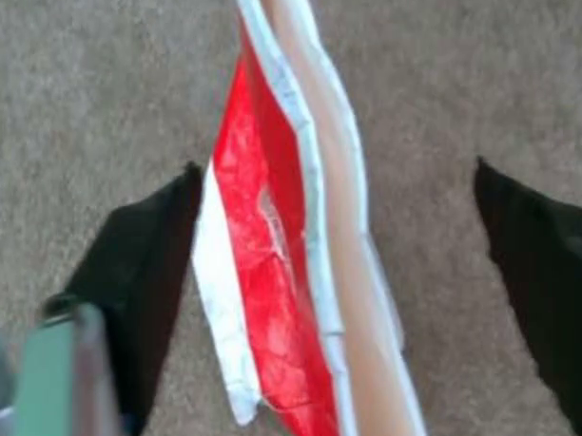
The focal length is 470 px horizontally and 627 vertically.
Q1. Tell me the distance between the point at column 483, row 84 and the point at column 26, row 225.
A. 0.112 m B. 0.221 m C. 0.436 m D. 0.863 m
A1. B

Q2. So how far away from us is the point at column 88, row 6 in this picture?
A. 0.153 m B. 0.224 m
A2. B

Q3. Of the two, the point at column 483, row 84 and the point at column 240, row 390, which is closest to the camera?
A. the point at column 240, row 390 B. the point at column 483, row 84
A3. A

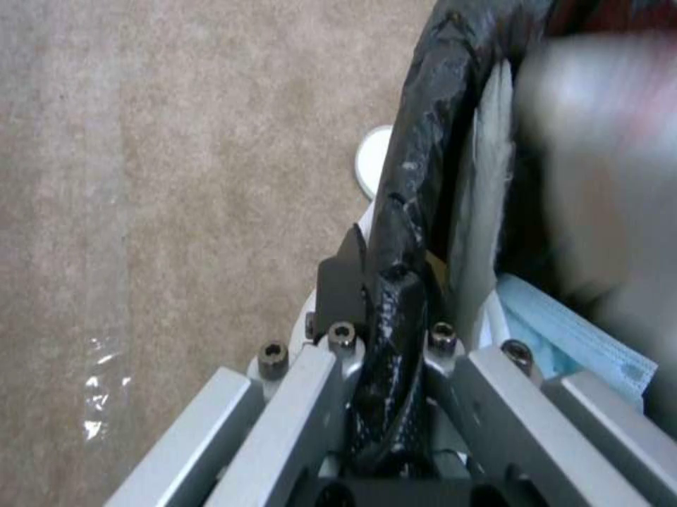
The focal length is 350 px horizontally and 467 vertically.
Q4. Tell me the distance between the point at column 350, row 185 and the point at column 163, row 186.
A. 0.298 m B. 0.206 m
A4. A

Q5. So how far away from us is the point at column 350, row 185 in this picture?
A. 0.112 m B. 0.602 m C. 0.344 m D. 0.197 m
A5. B

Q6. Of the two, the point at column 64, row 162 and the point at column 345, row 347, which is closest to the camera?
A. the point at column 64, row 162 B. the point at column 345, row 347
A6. B

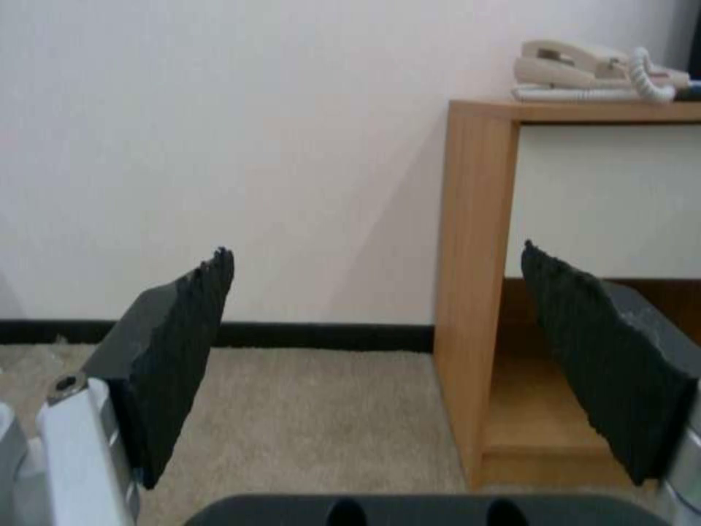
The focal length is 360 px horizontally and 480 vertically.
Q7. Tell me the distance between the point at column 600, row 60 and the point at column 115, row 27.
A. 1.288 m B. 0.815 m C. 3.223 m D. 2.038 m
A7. B

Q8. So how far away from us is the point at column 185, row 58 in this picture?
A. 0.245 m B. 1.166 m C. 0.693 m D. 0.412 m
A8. C

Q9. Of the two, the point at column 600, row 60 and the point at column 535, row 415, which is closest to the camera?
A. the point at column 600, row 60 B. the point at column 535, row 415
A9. A

